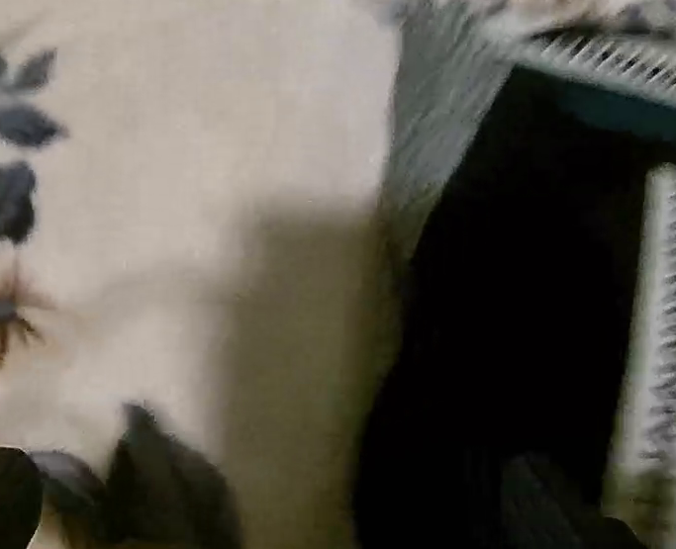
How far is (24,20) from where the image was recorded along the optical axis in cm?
22.3

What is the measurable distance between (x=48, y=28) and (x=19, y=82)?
3.0 centimetres

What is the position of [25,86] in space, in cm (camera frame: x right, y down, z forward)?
(-12.2, -7.5, 21.1)

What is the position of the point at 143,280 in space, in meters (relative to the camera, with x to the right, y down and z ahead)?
(-0.064, 0.002, 0.194)

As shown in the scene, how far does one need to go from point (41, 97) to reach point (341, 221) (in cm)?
12.6

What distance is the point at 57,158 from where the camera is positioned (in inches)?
8.00

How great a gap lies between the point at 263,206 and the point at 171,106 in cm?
5.4

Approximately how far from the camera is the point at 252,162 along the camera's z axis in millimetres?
214

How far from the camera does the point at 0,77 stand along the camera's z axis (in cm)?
21.1

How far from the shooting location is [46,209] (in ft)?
0.64

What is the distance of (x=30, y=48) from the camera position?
0.715 ft

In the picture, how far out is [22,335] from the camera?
0.598ft

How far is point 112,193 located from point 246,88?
0.07 m

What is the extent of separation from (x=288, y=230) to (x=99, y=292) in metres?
0.07

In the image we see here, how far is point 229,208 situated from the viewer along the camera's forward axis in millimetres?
208

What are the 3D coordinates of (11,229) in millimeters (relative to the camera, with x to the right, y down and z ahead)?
(-113, -15, 192)

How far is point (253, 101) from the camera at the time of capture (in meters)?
0.22
